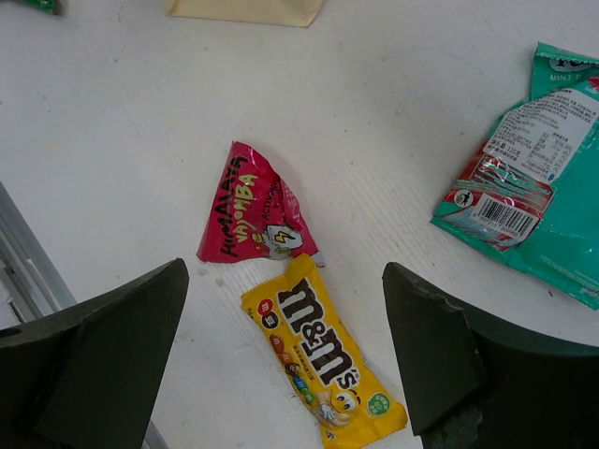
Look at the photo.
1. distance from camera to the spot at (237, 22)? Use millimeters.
273
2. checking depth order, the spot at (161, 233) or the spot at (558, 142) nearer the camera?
spot at (558, 142)
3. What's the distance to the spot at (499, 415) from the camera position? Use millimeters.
66
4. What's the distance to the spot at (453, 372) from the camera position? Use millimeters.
84
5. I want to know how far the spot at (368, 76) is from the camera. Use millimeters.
264
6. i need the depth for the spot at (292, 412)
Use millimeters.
271
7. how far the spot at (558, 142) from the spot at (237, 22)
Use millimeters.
238
